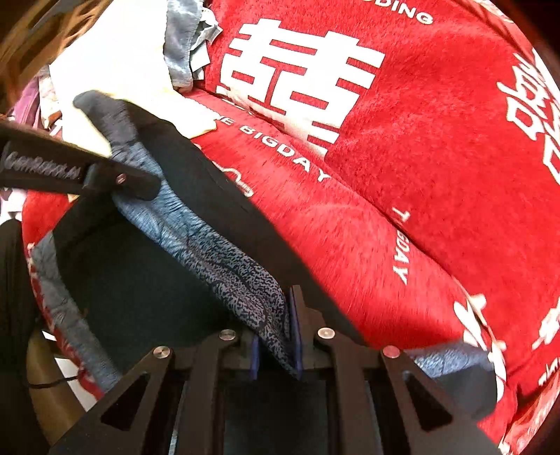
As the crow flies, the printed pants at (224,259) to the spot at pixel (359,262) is twenty-two centimetres.
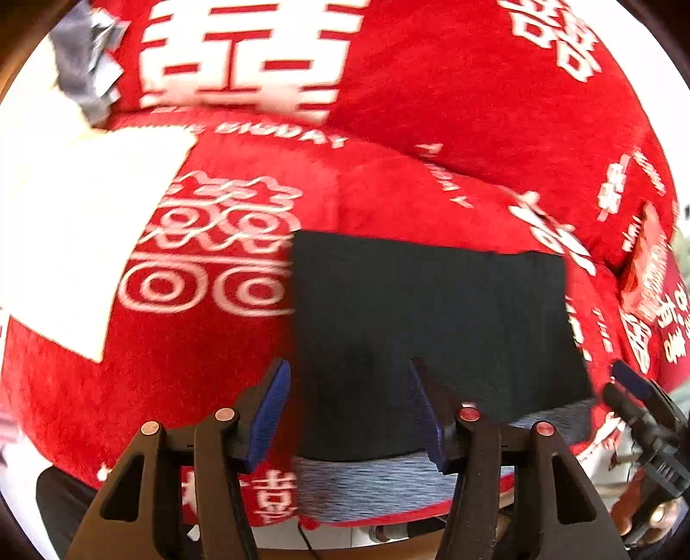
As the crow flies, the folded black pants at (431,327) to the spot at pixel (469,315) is four centimetres.
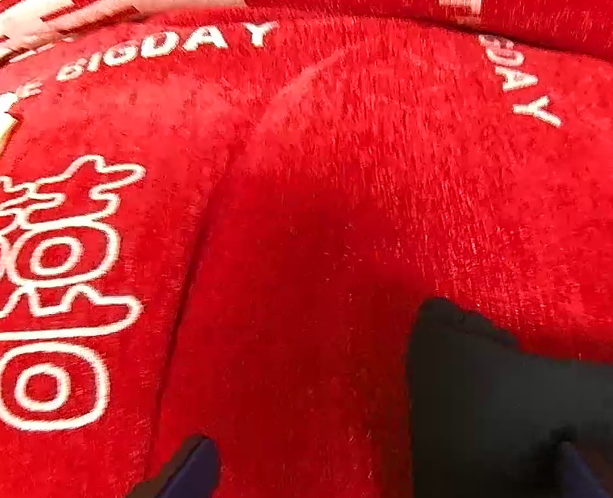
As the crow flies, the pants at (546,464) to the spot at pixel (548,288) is nine centimetres.
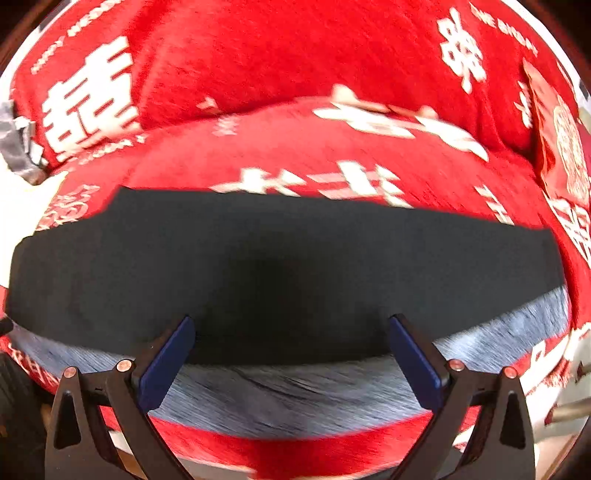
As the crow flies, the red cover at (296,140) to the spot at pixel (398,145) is fifteen centimetres.
